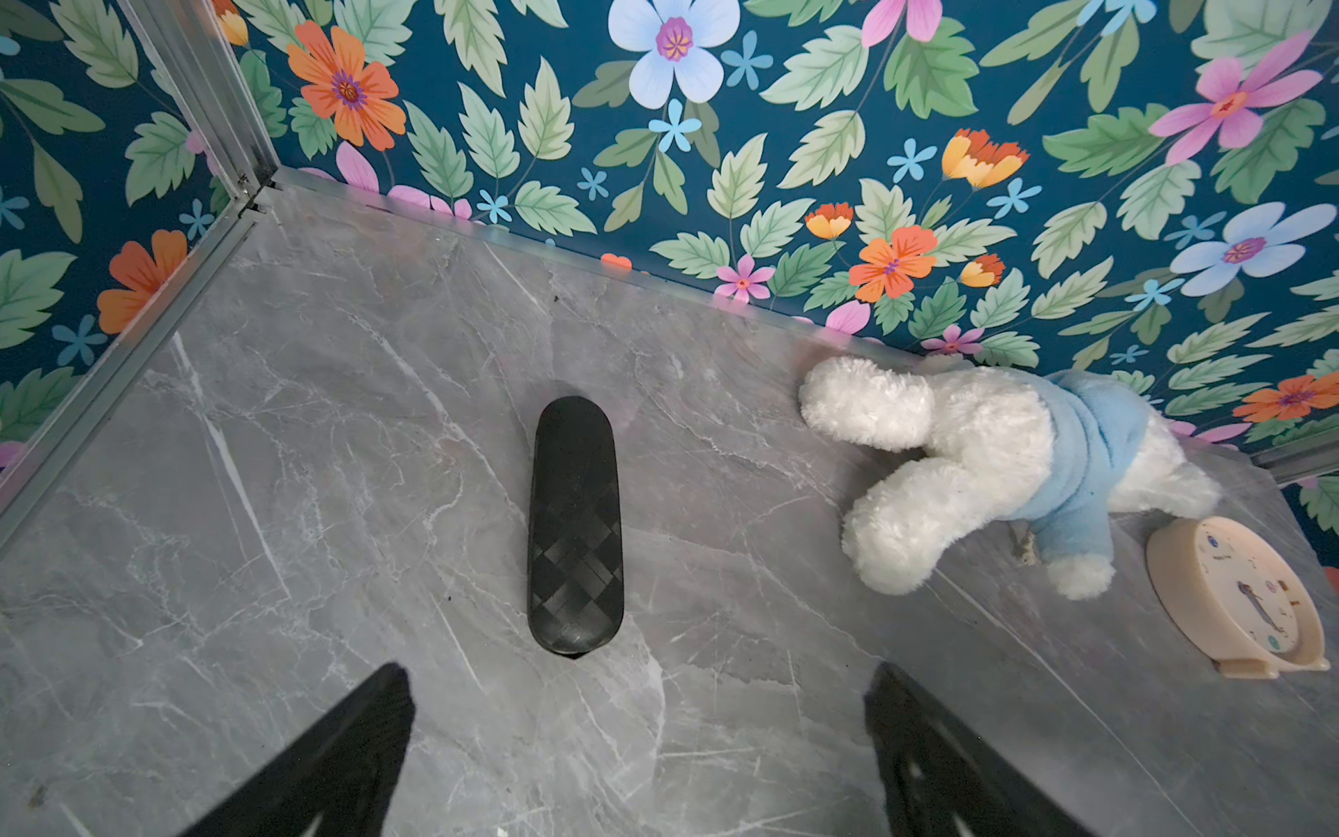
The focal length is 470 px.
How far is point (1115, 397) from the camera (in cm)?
36.0
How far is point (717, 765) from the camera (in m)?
0.292
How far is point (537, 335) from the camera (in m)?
0.405
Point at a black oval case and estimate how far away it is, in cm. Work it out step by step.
Position in the image: (575, 523)
Edge pixels: (528, 527), (621, 527)
Apparent size = 621 - 528 = 93 px
Actual size ≈ 6.0 cm
Depth = focal length · actual size / apparent size = 470 · 6.0 / 93 = 30.3 cm
